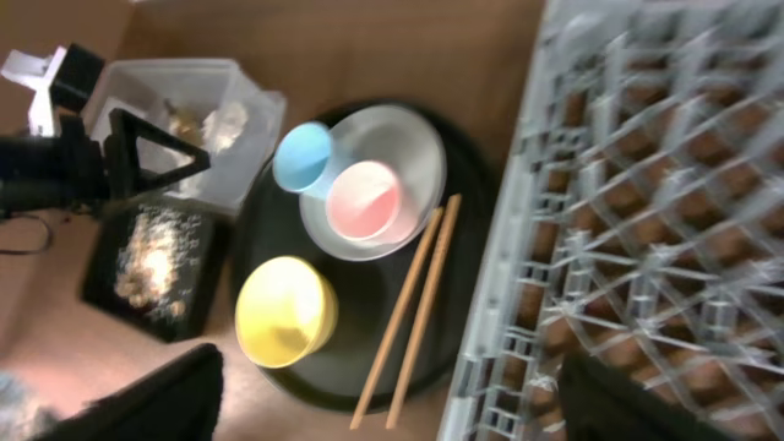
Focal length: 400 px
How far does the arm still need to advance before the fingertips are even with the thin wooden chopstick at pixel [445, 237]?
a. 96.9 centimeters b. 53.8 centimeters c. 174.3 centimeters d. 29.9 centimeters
d
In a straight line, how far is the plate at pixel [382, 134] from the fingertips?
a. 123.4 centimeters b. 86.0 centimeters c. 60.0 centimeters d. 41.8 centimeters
d
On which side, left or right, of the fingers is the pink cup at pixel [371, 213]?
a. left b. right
a
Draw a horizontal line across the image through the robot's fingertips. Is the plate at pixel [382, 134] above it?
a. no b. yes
b
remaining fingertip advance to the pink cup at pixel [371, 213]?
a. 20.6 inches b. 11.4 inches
b
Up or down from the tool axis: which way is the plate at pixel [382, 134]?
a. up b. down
b
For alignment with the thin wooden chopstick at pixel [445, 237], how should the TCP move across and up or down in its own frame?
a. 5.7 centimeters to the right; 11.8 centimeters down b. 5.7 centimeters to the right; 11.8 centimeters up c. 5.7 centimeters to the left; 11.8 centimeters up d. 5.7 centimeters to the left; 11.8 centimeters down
a
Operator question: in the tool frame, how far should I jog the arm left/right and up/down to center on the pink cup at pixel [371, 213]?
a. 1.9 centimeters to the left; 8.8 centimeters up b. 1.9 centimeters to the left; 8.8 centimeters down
b
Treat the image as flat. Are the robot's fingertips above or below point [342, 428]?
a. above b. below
a
